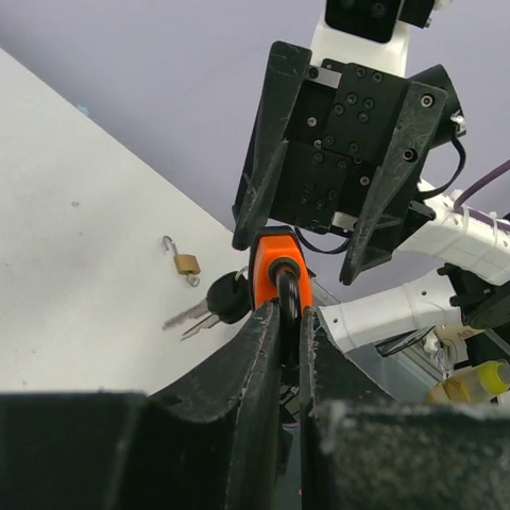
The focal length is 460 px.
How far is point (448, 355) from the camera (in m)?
1.20
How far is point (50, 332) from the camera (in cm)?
54.1
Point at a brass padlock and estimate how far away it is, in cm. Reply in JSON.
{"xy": [186, 260], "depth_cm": 73.5}
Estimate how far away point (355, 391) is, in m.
0.08
